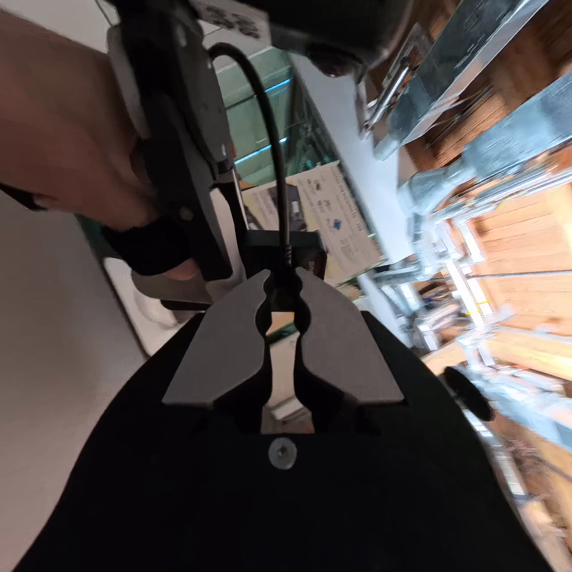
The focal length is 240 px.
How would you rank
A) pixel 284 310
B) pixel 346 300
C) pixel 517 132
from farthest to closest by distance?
pixel 517 132 > pixel 284 310 > pixel 346 300

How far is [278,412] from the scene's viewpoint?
4065 mm

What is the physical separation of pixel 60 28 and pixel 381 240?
11.859 feet

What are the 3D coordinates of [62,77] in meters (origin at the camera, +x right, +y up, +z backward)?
(-0.077, 0.072, -0.083)

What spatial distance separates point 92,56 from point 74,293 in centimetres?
38.3

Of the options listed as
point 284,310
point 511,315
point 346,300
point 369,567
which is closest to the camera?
point 369,567

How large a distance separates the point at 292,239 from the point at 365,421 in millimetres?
109

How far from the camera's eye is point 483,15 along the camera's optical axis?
1365mm

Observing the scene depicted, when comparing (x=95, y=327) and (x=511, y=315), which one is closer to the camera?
(x=95, y=327)

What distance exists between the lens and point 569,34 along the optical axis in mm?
1579

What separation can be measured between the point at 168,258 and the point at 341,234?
53.8cm

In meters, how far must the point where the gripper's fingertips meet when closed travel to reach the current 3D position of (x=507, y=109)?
2.681

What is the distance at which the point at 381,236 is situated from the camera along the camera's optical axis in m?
2.865

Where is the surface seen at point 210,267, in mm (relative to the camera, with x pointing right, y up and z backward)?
(-36, 9, -115)

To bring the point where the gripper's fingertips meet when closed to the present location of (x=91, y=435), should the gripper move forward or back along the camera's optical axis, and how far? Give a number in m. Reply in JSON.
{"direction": "back", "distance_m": 0.088}

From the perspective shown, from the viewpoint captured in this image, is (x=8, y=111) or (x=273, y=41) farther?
(x=273, y=41)

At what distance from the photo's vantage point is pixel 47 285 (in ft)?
1.068

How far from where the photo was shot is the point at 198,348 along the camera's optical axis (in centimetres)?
8.0

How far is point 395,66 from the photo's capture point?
2.243 meters

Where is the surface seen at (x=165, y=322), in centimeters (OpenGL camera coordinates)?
(-28.7, -8.7, -57.1)

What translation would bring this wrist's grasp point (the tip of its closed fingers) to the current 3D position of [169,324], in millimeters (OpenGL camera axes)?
(-282, -101, -441)

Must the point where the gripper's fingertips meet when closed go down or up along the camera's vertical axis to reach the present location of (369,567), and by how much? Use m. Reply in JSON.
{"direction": "down", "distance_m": 0.051}

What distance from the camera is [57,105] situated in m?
0.082

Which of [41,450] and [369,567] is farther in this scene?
[41,450]

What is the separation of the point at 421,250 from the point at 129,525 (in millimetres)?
3092

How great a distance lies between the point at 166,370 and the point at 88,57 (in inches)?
4.58

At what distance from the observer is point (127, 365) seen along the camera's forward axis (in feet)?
1.305
